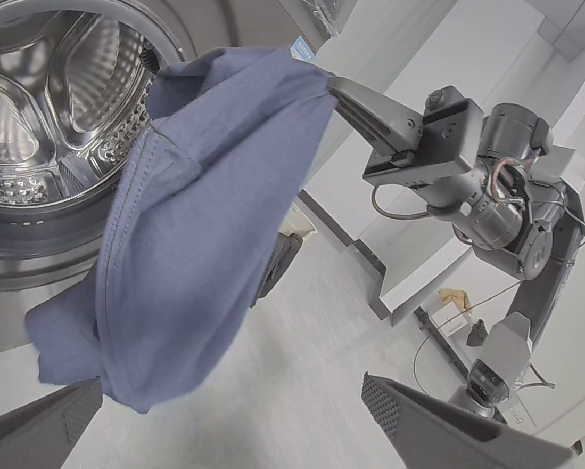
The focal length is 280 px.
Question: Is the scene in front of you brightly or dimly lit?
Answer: Brightly lit.

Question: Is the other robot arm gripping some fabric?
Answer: Yes, it is.

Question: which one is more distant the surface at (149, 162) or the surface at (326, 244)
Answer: surface at (326, 244)

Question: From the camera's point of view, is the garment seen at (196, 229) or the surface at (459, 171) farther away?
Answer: surface at (459, 171)

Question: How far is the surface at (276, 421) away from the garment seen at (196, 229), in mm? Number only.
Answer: 792

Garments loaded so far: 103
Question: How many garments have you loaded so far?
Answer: I have loaded 103 garments so far.

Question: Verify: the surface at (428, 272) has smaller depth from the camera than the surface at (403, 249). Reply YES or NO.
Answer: YES

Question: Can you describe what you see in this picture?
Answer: A robot arm's gripper holds up a piece of blue fabric next to the open metal drum of a washing machine, in a room with a pale floor.

